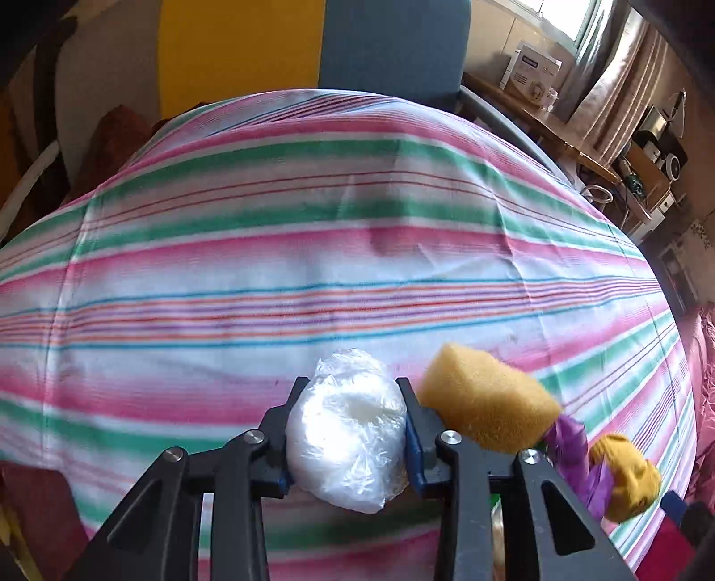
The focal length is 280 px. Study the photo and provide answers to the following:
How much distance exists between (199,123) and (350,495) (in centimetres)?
27.8

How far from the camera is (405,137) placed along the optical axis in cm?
16.0

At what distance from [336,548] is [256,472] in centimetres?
7.0

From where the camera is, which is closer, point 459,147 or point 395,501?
point 395,501

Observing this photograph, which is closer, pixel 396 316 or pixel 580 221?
pixel 396 316

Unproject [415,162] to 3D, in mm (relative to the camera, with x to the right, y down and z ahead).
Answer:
(44, -102, 164)

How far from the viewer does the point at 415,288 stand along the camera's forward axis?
0.520ft

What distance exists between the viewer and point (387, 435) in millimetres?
82

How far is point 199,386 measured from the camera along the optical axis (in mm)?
113

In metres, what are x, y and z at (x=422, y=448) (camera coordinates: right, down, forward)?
(0.020, 0.039, 0.070)

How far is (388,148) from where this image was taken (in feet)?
0.524

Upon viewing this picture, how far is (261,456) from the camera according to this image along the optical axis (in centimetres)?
7.0

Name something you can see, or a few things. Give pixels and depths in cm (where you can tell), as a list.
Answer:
- yellow sponge (488, 410): 8.7 cm
- purple packet (571, 452)
- striped tablecloth (312, 268): 15.1 cm
- yellow knitted sock (630, 473)

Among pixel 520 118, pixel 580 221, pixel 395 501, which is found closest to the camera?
pixel 395 501

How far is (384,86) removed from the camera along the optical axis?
0.479 m

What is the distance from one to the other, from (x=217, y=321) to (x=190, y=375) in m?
0.031

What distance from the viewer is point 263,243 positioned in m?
0.153

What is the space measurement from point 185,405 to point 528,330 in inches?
8.24
